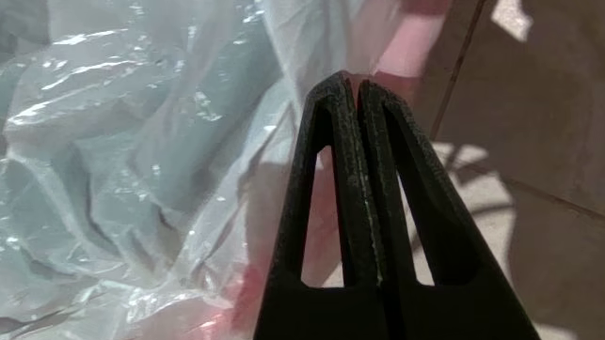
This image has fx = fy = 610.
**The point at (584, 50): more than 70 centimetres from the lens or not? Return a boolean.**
False

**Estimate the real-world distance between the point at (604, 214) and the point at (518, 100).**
About 8.2 centimetres

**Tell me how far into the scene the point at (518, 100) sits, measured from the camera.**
About 35.2 centimetres

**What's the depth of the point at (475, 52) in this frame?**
About 35.5 centimetres

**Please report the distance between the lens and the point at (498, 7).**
About 34.3 centimetres

